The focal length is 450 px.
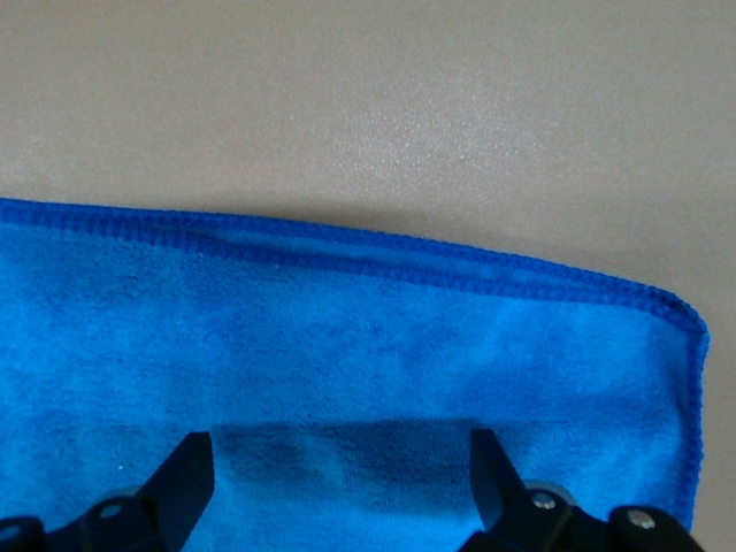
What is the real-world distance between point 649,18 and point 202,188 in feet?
0.478

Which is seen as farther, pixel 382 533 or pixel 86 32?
pixel 382 533

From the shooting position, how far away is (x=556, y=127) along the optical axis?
138 millimetres

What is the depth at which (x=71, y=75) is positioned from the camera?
0.431 ft

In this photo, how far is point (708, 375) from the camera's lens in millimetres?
152

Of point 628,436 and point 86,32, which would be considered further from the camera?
point 628,436

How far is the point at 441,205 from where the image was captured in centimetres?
14.1

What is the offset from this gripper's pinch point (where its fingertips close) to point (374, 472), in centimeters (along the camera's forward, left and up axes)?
(-1.2, -1.2, -0.7)

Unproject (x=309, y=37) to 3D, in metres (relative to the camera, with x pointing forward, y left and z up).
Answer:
(0.132, 0.018, 0.072)

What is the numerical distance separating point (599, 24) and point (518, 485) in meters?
0.135

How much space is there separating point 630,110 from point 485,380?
97 mm

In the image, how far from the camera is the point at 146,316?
0.473ft

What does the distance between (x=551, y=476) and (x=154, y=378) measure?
0.453ft

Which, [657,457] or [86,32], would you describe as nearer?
[86,32]

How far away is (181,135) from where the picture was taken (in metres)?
0.135

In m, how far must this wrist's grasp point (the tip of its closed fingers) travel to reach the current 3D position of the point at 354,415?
0.021

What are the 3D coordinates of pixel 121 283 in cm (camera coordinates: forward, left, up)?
(14.3, 8.1, -0.2)

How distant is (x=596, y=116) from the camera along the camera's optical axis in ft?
0.452

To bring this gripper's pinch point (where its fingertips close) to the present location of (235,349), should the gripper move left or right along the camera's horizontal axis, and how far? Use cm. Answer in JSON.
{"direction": "left", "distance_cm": 3.3}

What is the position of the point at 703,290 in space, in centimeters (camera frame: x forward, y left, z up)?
(14.7, -11.1, -0.4)

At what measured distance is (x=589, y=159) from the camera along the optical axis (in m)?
0.140

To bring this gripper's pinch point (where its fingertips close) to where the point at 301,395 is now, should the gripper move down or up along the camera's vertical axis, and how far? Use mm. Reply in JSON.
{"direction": "up", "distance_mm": 21}

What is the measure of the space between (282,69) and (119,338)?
10.0cm

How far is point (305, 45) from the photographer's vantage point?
13.2 centimetres

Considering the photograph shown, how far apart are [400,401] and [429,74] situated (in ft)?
0.342
